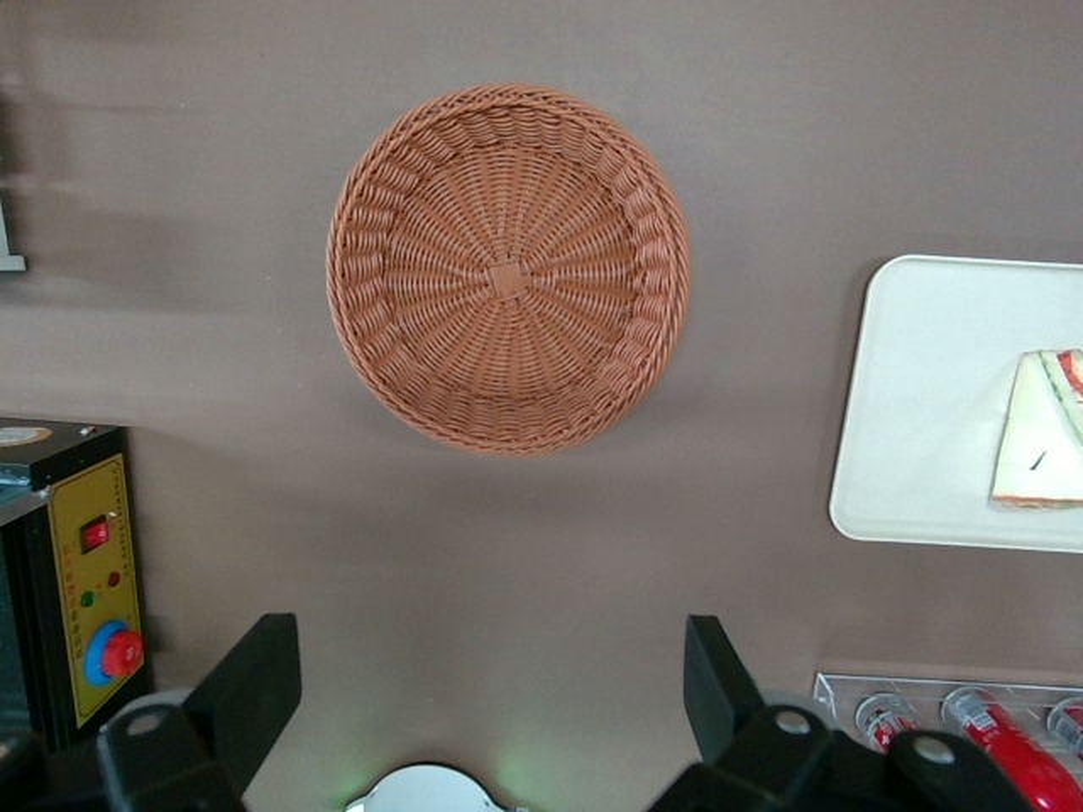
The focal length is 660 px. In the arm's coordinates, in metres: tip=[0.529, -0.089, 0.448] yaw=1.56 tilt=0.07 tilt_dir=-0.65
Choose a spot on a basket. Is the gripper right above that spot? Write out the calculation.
Basket: pixel (508, 268)
Spot straight below the gripper: (548, 367)
Offset right in the image ~ -0.033 m
Offset up in the image ~ 0.088 m
Image right, in the arm's axes = (cos(yaw), sin(yaw)) = (cos(1.56), sin(1.56)) = (0.011, 1.000)
Image up, in the arm's axes = (-sin(yaw), cos(yaw)) = (-1.000, 0.011)
Move = offset right * image right + offset up * image up = -0.033 * (0.011, 1.000) + 0.088 * (-1.000, 0.011) = (-0.088, -0.032) m
Goal = tip + move = (0.529, -0.089) + (-0.088, -0.032) = (0.441, -0.121) m
Distance to move = sqrt((-0.088)**2 + (-0.032)**2) = 0.094 m
Lined up (within 0.02 m)? 0.094 >= 0.02, so no
